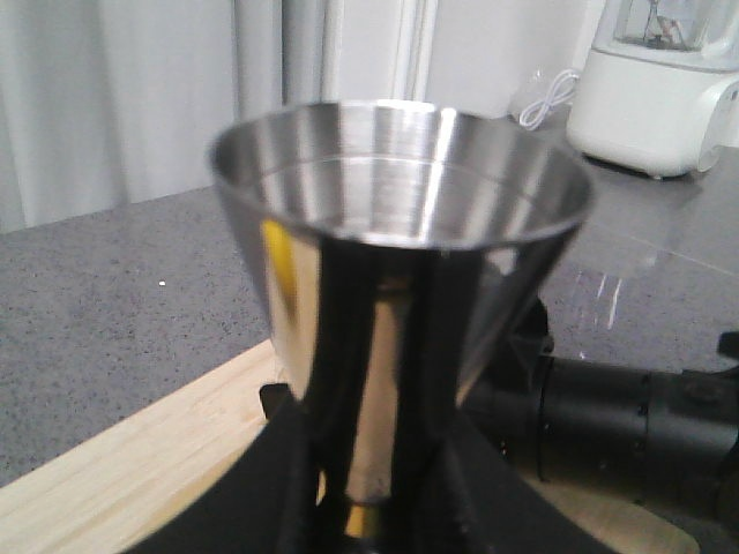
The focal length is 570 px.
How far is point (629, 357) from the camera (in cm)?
46.0
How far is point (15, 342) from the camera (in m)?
0.406
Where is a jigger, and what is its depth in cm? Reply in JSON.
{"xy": [401, 227], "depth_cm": 10.7}
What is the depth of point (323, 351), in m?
0.067
